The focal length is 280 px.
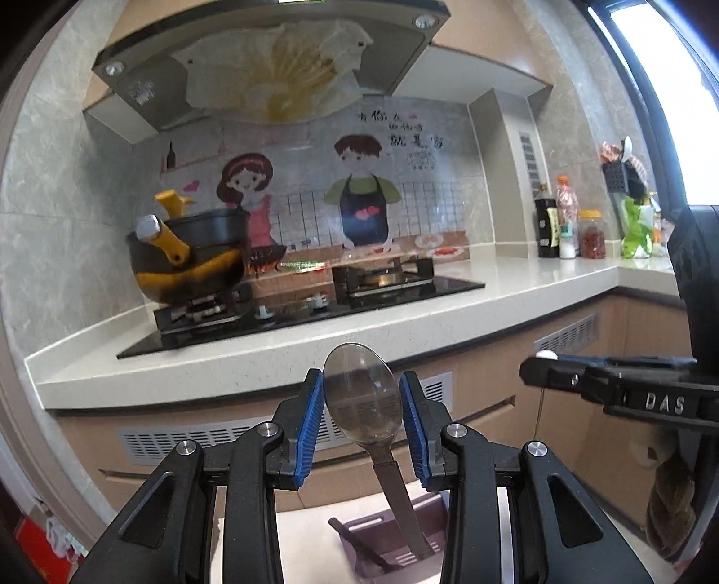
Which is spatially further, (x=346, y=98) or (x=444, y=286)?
(x=346, y=98)

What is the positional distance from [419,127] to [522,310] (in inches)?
32.87

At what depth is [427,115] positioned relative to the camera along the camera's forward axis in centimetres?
87.8

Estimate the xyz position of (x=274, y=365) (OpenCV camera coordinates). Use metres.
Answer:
(-0.105, 0.074, 0.319)

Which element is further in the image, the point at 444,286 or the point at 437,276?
the point at 437,276

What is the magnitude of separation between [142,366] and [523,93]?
4.626 ft

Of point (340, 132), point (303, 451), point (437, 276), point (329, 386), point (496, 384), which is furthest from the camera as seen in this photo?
point (340, 132)

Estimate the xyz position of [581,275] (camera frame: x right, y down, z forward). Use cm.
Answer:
(45.9, -6.0, 43.8)

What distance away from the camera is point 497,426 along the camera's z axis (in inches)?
18.16

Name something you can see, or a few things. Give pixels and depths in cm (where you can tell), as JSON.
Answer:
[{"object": "purple utensil caddy", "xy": [395, 550]}, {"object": "metal spoon", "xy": [361, 401], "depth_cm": 12.1}]

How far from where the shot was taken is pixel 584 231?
2.215ft

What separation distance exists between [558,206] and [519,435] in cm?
75.5

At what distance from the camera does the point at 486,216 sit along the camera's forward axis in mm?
1004

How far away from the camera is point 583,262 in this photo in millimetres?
611

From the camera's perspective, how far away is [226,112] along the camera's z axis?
0.686 metres

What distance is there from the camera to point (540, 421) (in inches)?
19.77

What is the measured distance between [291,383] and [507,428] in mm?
438

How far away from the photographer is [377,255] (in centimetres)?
93.1
